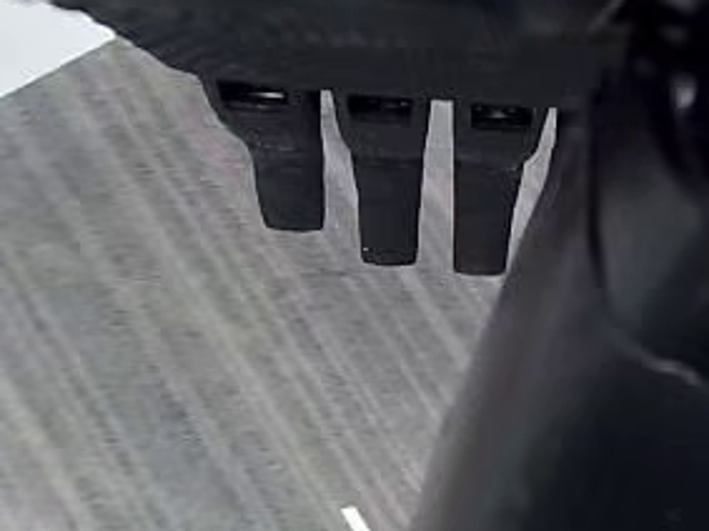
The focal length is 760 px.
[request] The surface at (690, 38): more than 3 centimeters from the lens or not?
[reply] Yep.
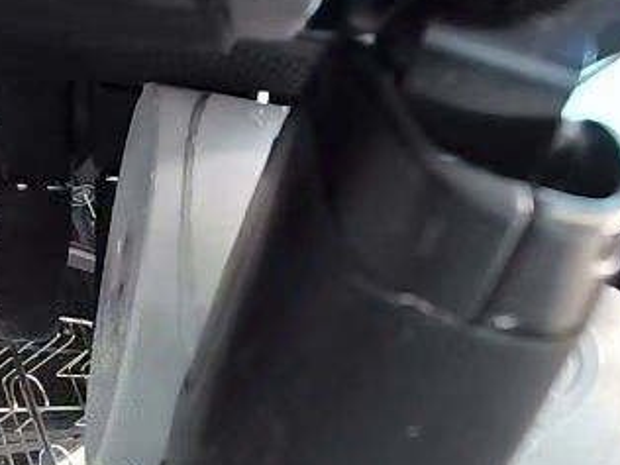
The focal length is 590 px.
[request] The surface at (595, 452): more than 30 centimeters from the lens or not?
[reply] Nope.
